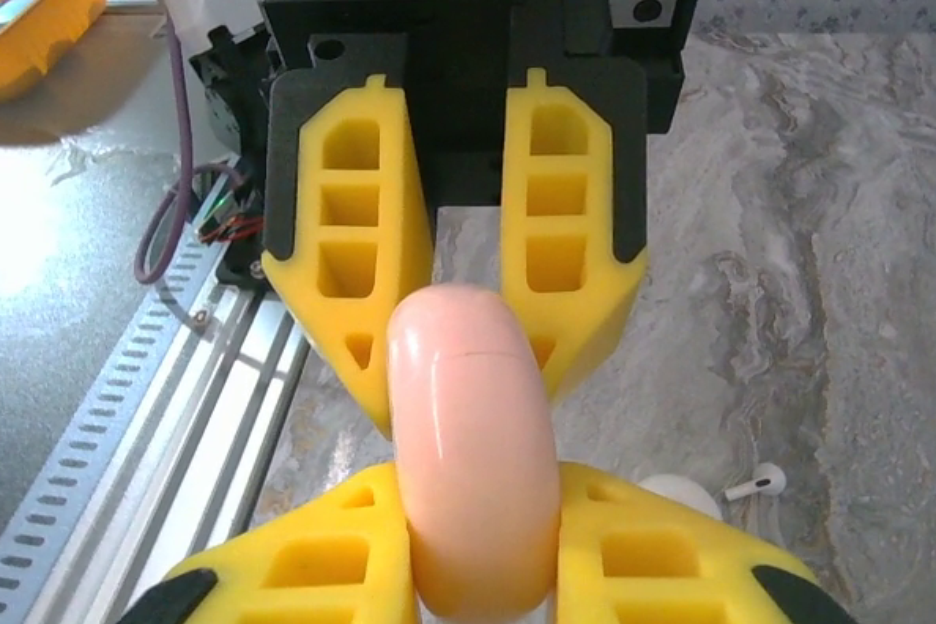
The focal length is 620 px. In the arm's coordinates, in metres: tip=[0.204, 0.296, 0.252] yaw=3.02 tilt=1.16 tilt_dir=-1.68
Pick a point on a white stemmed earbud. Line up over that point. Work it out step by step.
White stemmed earbud: at (769, 479)
Going straight down, the gripper lands at: (483, 501)
Error right in the picture ≈ 0.141 m
Error up in the picture ≈ 0.090 m
Picture right, in the arm's axes = (cos(yaw), sin(yaw)) = (cos(3.02), sin(3.02)) = (-0.993, 0.121)
Picture up, in the arm's axes = (-sin(yaw), cos(yaw)) = (-0.121, -0.993)
Move = error right * picture right + error up * picture up = 0.141 * (-0.993, 0.121) + 0.090 * (-0.121, -0.993) = (-0.151, -0.072) m
Target = tip + move = (0.204, 0.296) + (-0.151, -0.072) = (0.053, 0.224) m
Length of the move = sqrt((-0.151)^2 + (-0.072)^2) = 0.167 m
Lined up before moving (within 0.02 m)? 0.167 >= 0.02, so no
